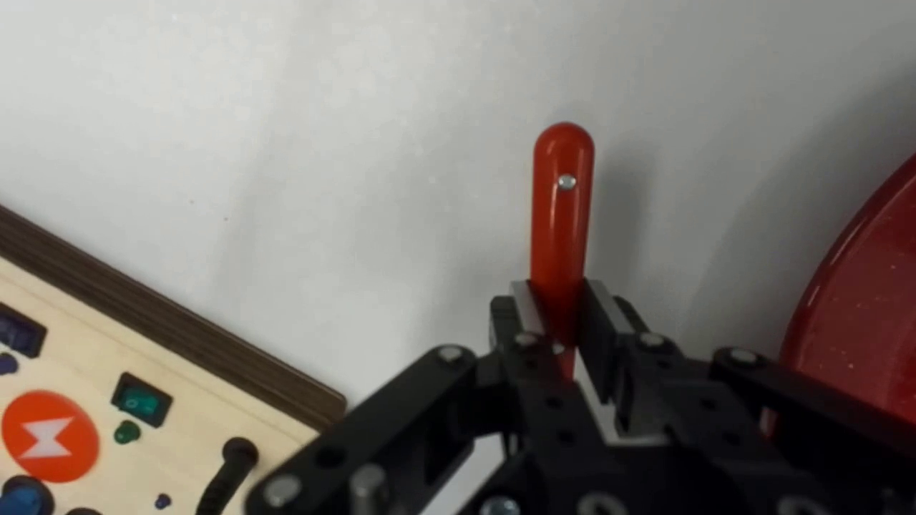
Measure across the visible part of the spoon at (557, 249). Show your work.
Real size ≈ 1.6 cm
Opposite edges: (531, 248), (584, 252)
Size in pixels = √((584 - 531)² + (252 - 248)²) = 53 px
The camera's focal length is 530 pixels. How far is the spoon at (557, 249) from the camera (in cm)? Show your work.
Distance = focal length × real size / size in pixels = 530 × 1.6 / 53 = 16.0 cm
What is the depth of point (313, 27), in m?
0.187
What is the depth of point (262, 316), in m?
0.217
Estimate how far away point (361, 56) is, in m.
0.187
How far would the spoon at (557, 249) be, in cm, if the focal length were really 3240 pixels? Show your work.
Distance = focal length × real size / size in pixels = 3240 × 1.6 / 53 = 97.8 cm
